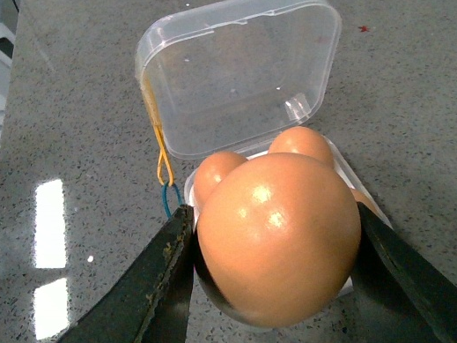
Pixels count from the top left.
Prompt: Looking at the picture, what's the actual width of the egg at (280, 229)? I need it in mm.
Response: 38 mm

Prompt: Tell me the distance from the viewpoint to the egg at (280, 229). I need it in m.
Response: 0.075 m

